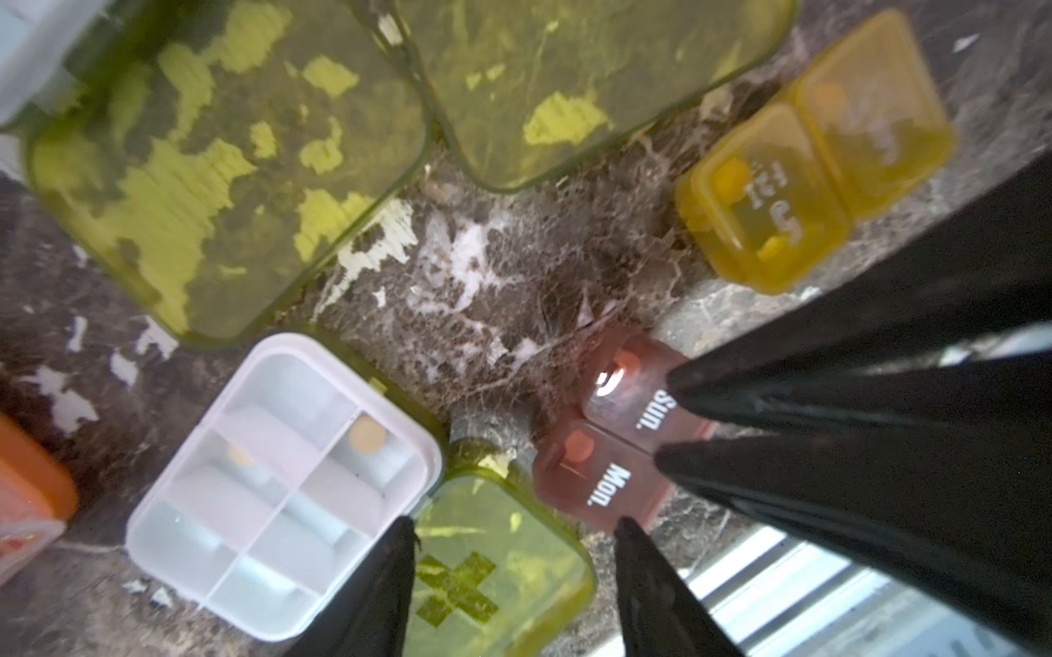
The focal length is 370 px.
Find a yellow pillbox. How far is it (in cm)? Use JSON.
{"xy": [797, 171], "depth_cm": 9.3}
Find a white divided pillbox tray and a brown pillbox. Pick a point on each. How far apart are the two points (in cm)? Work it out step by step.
White divided pillbox tray: pixel (285, 483), depth ≈ 10.8 cm
Brown pillbox: pixel (614, 444), depth ≈ 10.9 cm
Gap in the image plane ≈ 9.7 cm
Depth gap = 10.9 - 10.8 = 0.1 cm
Distance = √(gap in the image plane² + depth gap²) = √(9.7² + 0.1²) = 9.7 cm
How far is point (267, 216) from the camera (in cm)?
11.1
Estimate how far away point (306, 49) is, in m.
0.10
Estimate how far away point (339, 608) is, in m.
0.07
